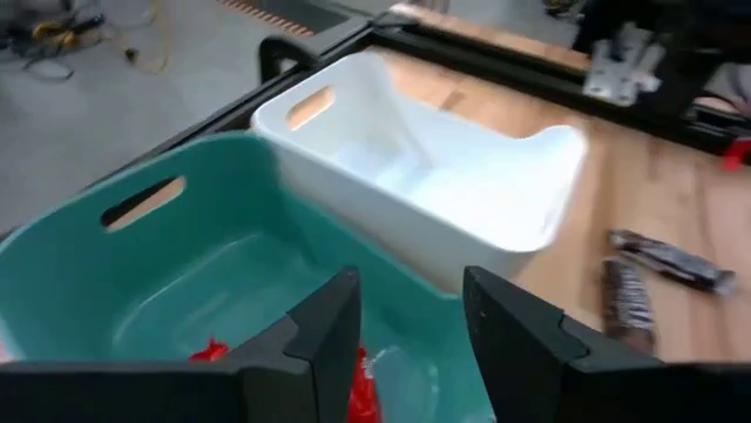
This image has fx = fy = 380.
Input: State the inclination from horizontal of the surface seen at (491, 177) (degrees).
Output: 79 deg
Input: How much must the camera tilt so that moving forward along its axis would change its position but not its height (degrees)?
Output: 46 deg
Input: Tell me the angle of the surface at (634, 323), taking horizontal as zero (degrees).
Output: 12 deg
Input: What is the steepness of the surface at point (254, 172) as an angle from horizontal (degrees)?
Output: 76 deg
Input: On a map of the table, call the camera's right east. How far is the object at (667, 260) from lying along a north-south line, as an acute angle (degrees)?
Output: 63 deg
